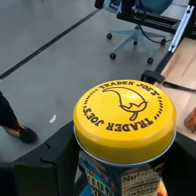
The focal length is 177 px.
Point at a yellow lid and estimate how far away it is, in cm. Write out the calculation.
Position in the image: (125, 113)
Endpoints: (73, 122), (175, 122)
Size in pixels = 175 - 73 = 102 px
True size: about 4.4 cm
Distance = focal length * true size / size in pixels = 177 * 4.4 / 102 = 7.6 cm
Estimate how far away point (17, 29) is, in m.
2.325
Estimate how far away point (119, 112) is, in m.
0.077
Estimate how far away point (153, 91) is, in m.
0.087
